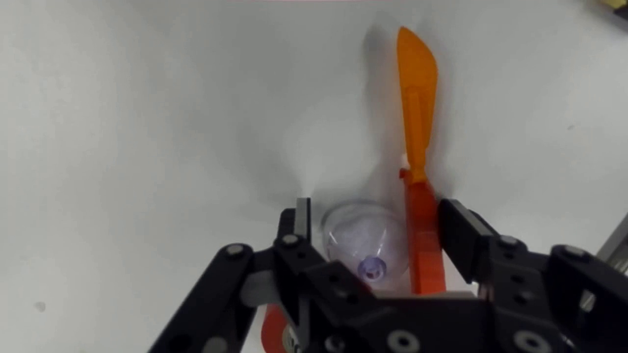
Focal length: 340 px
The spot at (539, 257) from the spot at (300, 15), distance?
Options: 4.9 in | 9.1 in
4.9 in
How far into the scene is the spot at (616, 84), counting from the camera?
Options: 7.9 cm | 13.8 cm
13.8 cm
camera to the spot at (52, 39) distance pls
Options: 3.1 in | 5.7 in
5.7 in
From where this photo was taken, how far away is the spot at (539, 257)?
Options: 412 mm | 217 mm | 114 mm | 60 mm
114 mm
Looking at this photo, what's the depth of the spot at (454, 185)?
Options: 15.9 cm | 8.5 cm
15.9 cm
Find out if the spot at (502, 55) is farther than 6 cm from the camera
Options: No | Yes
Yes
